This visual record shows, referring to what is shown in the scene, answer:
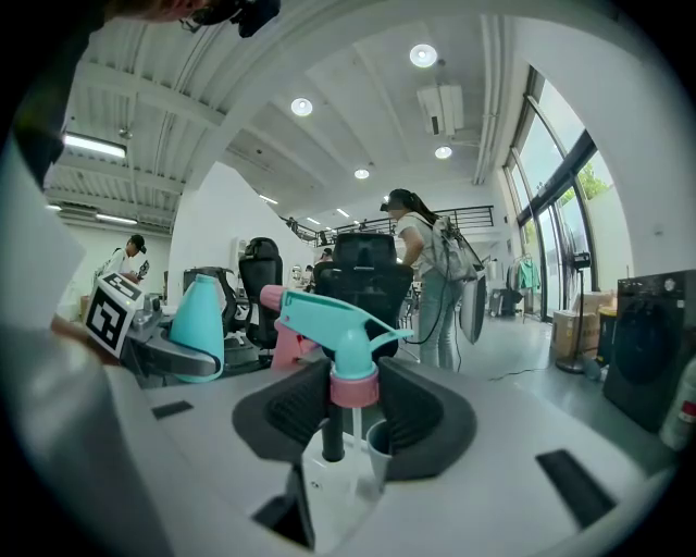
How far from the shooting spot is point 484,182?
4.461 metres

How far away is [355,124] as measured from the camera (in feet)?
12.226

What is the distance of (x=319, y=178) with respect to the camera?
230.95 inches

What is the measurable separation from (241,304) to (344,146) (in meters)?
5.542

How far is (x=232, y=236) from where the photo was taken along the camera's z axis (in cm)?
295.5

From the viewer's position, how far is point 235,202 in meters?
2.970

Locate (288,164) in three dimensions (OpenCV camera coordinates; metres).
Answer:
(-2.338, -3.978, 4.964)

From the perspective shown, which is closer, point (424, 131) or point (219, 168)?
point (219, 168)

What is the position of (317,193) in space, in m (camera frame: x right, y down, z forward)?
(-1.612, -3.597, 6.550)

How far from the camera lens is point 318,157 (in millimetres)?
4914

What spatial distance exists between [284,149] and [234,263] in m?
4.105

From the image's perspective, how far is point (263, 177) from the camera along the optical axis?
5.269 m

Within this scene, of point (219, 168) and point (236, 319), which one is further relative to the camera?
point (219, 168)

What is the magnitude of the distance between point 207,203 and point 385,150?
17.419ft

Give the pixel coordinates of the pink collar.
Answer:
[355,387]

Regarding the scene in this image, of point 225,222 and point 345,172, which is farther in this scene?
point 345,172

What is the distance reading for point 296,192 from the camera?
6280mm

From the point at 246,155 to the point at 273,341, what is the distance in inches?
245.81
